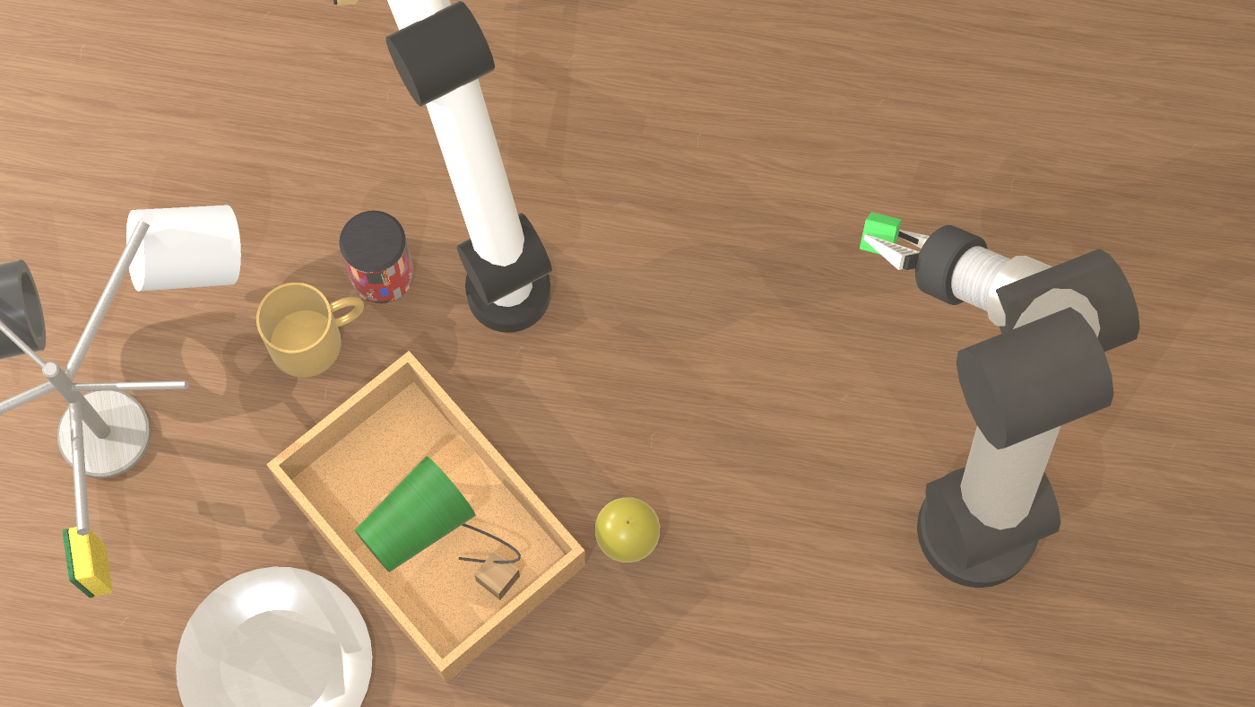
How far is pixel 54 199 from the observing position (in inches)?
93.99

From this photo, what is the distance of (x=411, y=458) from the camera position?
228.9 centimetres

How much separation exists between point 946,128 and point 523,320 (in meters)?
0.56

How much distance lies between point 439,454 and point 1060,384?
0.76 meters

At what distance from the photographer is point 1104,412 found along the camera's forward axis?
7.605ft

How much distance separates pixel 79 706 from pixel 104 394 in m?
0.35

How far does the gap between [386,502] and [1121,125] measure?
990mm

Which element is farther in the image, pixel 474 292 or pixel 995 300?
pixel 474 292

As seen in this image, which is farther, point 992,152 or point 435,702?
point 992,152

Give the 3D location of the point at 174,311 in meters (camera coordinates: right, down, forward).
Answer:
(-0.525, -0.048, 2.345)

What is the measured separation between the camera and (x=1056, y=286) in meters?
2.01

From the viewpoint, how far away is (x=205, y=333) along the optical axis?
2337mm

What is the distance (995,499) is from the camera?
205.5cm

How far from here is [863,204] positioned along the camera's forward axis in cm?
239.7

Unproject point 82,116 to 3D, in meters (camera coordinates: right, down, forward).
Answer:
(-0.652, -0.284, 2.422)

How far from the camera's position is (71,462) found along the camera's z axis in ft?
7.45

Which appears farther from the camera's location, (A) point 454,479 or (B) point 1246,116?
(B) point 1246,116
